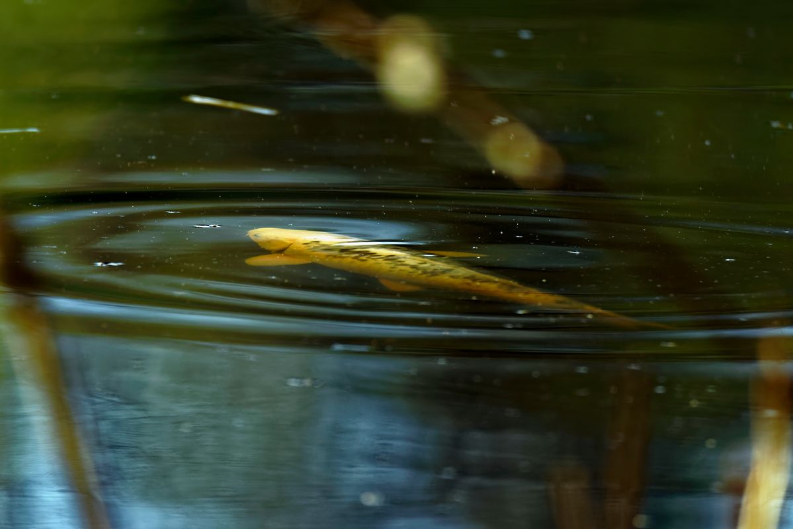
Now find how far the spot at pixel (751, 343) is from the floating debris at pixel (229, 104). Write numbers in words.
Answer:
Sixty-seven centimetres
How far does the floating debris at pixel (229, 104) lie from the point of view of this shot? Write numbers in words.
Answer:
One hundred forty-seven centimetres
How distant is the golden fish at pixel (410, 269) from the spot at pixel (166, 213)? Write numbers in words.
Answer:
Twenty-two centimetres
Which has the larger distance to the camera, the golden fish or the spot at pixel (606, 408)?
Answer:
The golden fish
At what distance from the camera does the spot at pixel (188, 145) appear? Write numbers in words.
Answer:
One hundred thirty-five centimetres
What is the distance between the spot at pixel (606, 408) and the spot at pixel (188, 145), measured point to point? Write numbers in words.
Answer:
Fifty-eight centimetres
